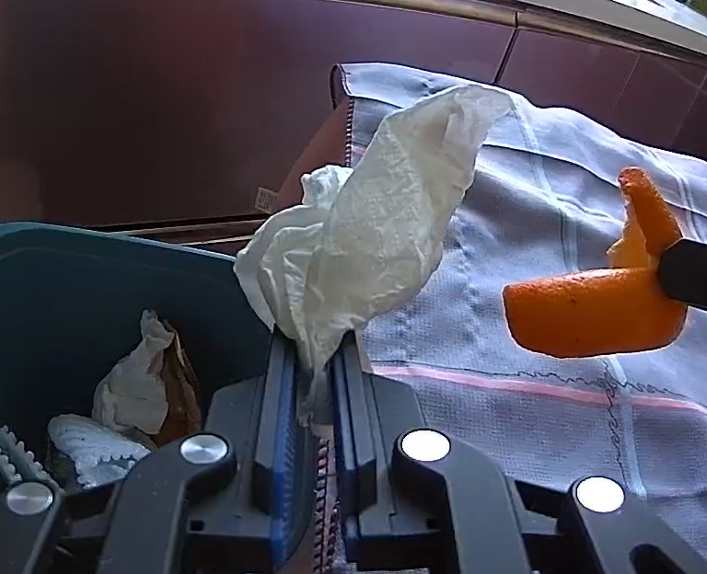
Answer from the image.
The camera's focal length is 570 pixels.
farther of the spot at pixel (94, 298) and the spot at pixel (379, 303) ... the spot at pixel (94, 298)
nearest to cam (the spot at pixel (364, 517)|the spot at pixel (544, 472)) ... the spot at pixel (364, 517)
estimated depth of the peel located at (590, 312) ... 16.4 cm
